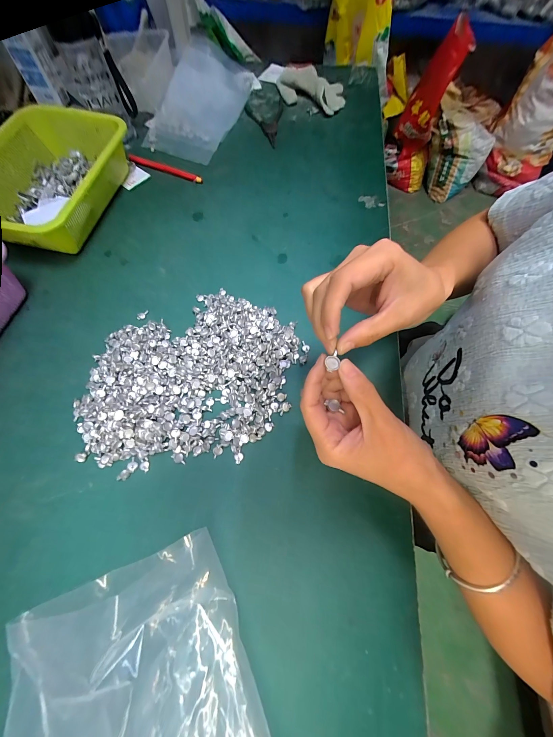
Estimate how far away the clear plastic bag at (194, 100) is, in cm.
56.2
